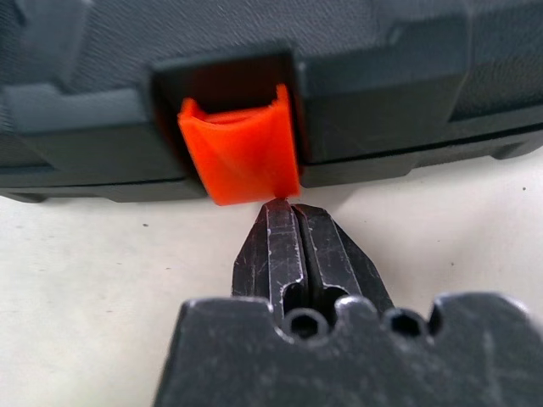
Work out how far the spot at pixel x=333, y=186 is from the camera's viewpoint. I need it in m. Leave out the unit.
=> 0.108
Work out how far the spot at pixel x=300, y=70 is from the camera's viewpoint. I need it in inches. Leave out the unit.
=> 2.5
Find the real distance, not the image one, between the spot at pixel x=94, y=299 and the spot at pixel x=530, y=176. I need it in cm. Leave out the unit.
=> 14.9
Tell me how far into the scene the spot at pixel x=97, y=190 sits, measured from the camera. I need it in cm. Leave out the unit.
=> 10.1
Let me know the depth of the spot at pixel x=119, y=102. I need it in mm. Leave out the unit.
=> 67
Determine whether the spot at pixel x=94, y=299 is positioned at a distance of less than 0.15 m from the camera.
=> yes
